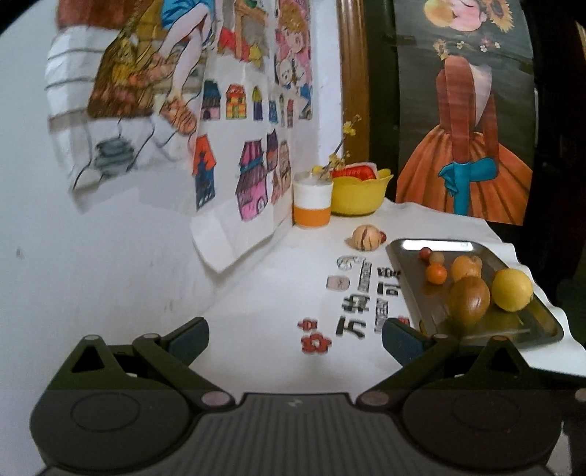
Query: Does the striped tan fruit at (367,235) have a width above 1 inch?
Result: yes
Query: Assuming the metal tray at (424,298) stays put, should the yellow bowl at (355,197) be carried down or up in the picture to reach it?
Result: down
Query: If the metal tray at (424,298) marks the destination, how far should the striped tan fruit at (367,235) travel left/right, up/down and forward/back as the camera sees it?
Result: right: 2.0 inches, down: 3.5 inches, back: 4.6 inches
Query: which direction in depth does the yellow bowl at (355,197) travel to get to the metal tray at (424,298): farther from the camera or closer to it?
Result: closer
